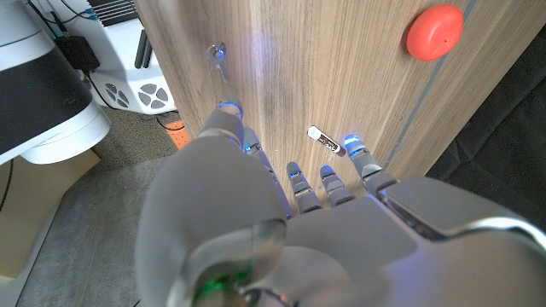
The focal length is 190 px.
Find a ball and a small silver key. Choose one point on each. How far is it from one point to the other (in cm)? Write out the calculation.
Ball: pixel (433, 31), depth ≈ 25.6 cm
Small silver key: pixel (218, 58), depth ≈ 22.2 cm
Gap in the image plane ≈ 28.6 cm
Depth gap = 25.6 − 22.2 = 3.4 cm
Straight-line distance = √(gap in the image plane² + depth gap²) = √(28.6² + 3.4²) = 28.8 cm
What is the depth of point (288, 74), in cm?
26.8
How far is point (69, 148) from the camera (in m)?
0.373
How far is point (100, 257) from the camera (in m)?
0.886
